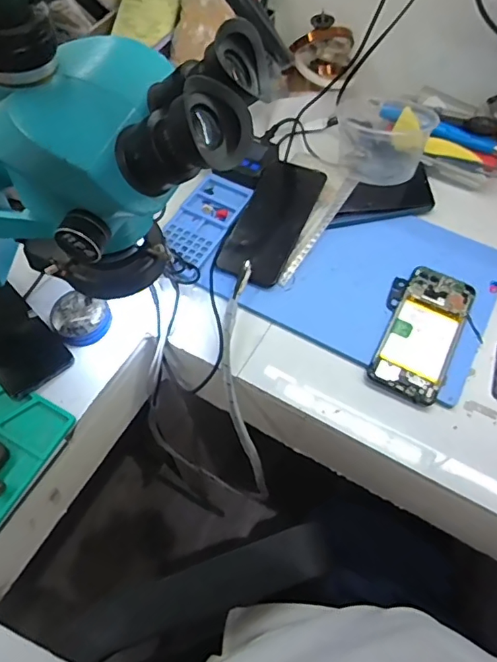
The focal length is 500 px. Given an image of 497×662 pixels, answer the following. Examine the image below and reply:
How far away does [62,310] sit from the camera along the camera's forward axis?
1.796 feet

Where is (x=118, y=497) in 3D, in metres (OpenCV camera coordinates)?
(-0.305, 0.392, 1.173)

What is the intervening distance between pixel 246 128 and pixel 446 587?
1146 millimetres

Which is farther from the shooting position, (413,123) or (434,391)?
(413,123)

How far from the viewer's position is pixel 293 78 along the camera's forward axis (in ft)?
2.261

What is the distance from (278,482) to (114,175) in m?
0.983

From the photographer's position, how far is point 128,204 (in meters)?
0.310

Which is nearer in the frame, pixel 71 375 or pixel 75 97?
pixel 75 97

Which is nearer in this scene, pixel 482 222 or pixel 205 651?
pixel 205 651

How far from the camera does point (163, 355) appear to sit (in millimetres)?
553

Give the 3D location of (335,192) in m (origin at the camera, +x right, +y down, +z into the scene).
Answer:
(0.106, -0.170, 0.613)

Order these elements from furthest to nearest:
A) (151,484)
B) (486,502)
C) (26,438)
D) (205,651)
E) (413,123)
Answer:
(151,484), (486,502), (413,123), (205,651), (26,438)

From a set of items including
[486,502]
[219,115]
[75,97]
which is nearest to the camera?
[219,115]

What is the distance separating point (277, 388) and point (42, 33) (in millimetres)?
651

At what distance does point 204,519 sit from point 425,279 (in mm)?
854

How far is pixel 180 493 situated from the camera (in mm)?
1188

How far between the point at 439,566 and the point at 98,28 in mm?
1205

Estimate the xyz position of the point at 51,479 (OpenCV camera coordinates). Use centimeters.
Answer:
(-20.0, 15.1, 50.6)

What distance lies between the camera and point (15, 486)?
45.5 centimetres

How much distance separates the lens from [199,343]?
21.07 inches

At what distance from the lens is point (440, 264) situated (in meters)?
0.570

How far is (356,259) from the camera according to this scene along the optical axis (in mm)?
580

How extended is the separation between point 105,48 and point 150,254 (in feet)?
0.527
